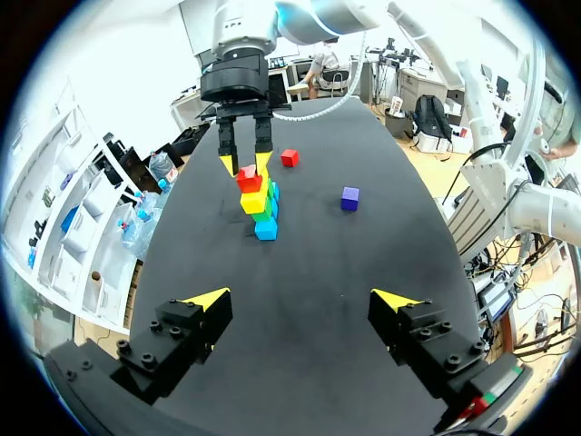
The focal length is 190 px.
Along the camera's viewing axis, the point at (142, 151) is 173.4 centimetres out.
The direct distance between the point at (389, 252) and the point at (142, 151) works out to 280.4 centimetres.
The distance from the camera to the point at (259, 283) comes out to 29.5 centimetres.
